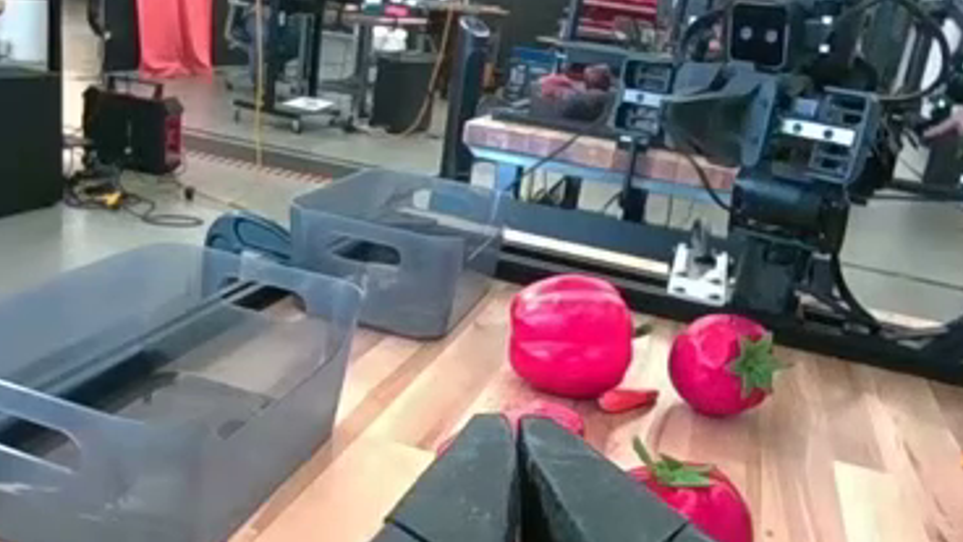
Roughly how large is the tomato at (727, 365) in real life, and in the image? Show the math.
Actual span ≈ 6.7 cm
Edge pixels: (671, 365), (778, 365)
Apparent span = 778 − 671 = 107 px
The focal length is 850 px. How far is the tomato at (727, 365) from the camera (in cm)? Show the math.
Distance from the camera = focal length × actual span ÷ apparent span = 850 × 6.7 ÷ 107 = 53.2 cm
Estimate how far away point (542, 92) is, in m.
1.92
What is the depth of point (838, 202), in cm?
67.4
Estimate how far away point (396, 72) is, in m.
4.83
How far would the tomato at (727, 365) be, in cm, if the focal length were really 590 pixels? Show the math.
Distance from the camera = focal length × actual span ÷ apparent span = 590 × 6.7 ÷ 107 = 36.9 cm
